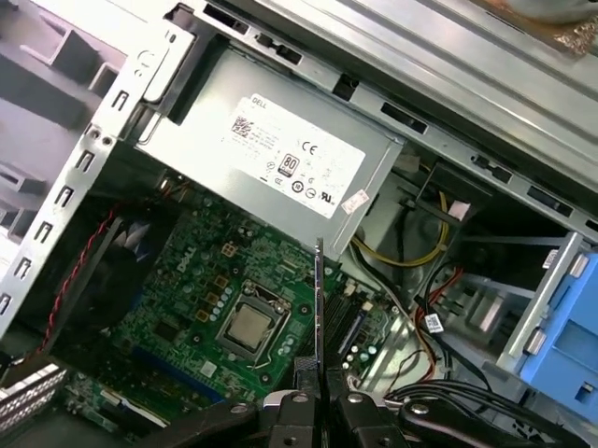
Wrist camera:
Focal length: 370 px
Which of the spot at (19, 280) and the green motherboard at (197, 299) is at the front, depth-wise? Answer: The closer one is the spot at (19, 280).
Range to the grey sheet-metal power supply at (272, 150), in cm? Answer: Estimated at 21.1 cm.
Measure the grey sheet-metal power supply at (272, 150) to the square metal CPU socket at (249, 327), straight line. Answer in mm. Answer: I get 193 mm.
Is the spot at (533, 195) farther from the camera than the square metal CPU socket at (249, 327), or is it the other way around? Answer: The square metal CPU socket at (249, 327), it's more distant.
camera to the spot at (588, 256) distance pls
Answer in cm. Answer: Approximately 20.4 cm.
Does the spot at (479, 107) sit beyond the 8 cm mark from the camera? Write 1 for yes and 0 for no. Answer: 1
